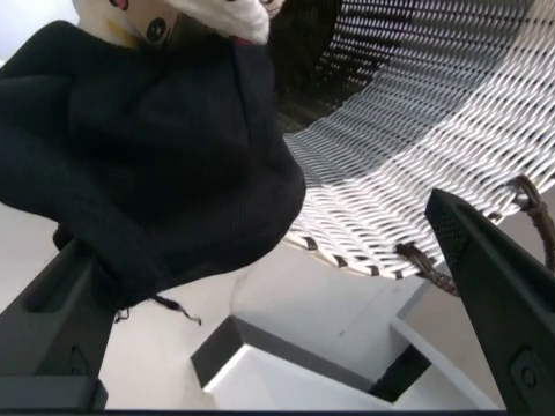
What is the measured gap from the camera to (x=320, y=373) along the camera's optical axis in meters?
1.065

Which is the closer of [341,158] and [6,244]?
[341,158]

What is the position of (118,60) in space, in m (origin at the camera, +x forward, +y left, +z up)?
(0.151, 0.066, 0.061)

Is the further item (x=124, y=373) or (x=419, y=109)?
(x=124, y=373)

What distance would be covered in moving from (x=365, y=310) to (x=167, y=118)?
1.089 m

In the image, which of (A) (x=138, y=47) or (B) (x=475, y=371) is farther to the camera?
(B) (x=475, y=371)

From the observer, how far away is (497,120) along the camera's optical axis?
41.7 cm

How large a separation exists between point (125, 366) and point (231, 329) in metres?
0.252

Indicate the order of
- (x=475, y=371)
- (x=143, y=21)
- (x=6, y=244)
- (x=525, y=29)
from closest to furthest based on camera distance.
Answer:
(x=143, y=21), (x=525, y=29), (x=6, y=244), (x=475, y=371)

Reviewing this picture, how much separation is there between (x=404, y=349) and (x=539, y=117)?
1.121 meters

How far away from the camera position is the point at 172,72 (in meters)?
0.160

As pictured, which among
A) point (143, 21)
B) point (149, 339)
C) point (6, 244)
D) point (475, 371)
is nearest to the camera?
point (143, 21)

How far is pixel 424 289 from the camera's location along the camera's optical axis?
1192 mm

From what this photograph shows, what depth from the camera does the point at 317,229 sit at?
0.989ft

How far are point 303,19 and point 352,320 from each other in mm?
844

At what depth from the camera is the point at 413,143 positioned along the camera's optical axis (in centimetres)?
44.2

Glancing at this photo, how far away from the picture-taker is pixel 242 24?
14.1 cm

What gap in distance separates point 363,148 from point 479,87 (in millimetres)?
150

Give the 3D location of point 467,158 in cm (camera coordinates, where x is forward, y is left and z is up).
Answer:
(39.6, -19.5, 5.0)

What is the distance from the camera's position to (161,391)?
89.6cm

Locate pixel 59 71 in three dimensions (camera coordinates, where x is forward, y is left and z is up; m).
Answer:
(0.144, 0.087, 0.055)

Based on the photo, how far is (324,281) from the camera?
3.229 ft

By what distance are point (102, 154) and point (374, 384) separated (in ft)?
4.677
